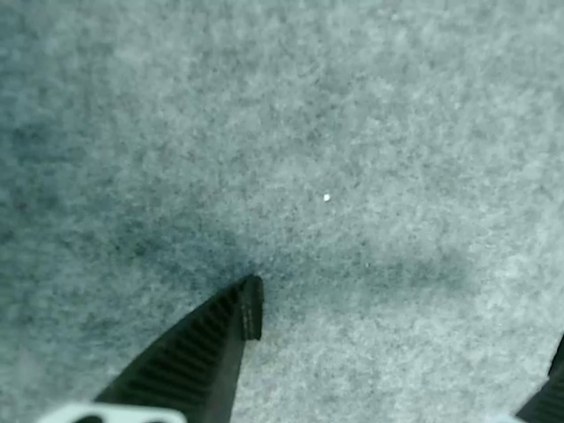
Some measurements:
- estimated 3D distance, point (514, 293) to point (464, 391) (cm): 4
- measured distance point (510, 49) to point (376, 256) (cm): 7
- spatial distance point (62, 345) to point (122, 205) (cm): 4
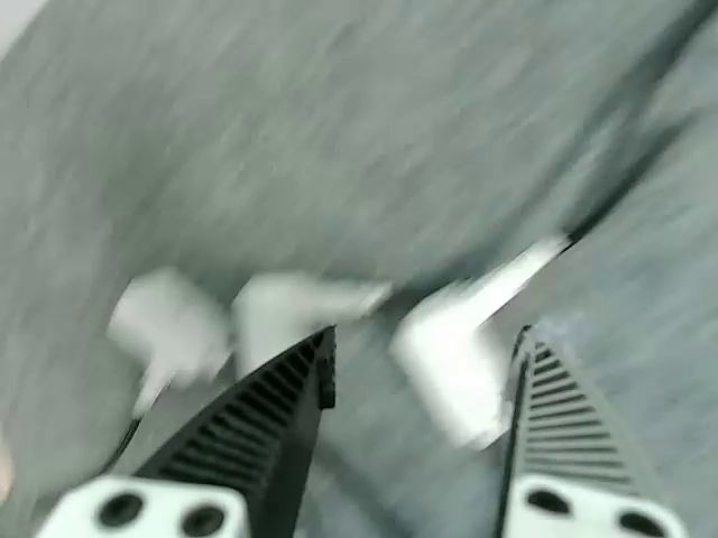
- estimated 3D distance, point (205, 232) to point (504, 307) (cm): 14
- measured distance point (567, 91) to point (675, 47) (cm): 4
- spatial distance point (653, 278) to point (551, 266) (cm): 3
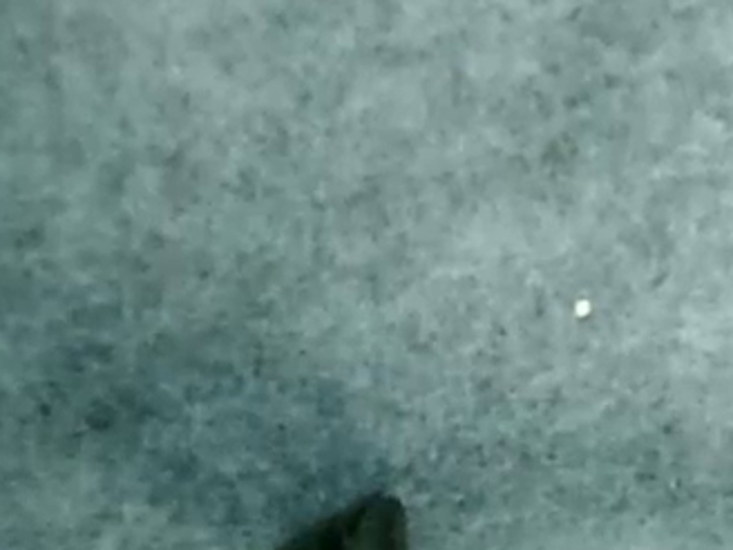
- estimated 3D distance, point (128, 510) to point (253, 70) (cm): 5
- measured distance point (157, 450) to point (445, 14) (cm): 6
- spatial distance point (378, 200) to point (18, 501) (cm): 5
